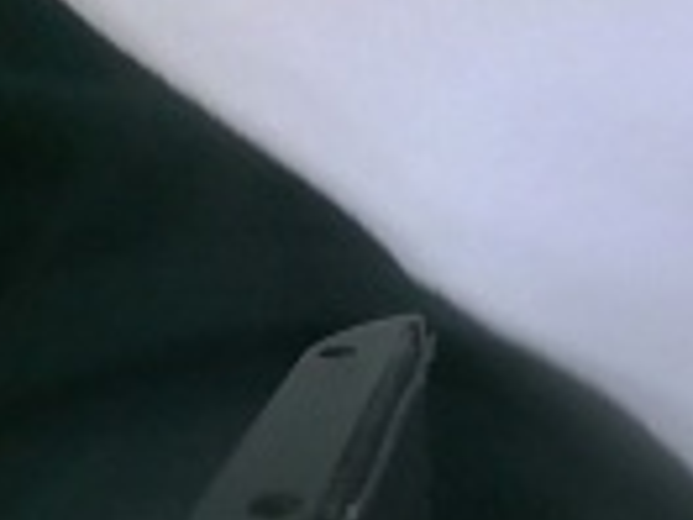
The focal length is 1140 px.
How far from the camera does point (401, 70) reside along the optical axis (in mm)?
183

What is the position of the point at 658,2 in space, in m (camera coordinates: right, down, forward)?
(0.050, -0.042, 0.180)

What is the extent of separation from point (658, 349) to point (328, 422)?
72 millimetres

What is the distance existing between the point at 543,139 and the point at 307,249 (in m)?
0.039

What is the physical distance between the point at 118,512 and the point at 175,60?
0.289 feet

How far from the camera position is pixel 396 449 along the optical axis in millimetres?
84

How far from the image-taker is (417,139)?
17.4 centimetres

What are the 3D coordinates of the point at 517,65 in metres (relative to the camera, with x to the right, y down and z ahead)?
(0.027, -0.030, 0.178)

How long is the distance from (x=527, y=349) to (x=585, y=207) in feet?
0.083

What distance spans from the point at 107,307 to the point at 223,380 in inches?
0.82

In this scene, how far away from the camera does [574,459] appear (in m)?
0.119

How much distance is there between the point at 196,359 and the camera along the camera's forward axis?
5.79 inches

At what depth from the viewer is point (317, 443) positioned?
80 millimetres

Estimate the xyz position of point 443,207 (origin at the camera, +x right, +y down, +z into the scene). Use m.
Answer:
(0.014, -0.007, 0.165)

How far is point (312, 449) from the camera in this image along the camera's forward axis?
7.9 cm

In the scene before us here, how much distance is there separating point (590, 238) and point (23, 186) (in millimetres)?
82

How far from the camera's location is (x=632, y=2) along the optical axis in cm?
18.1

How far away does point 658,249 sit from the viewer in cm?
15.1
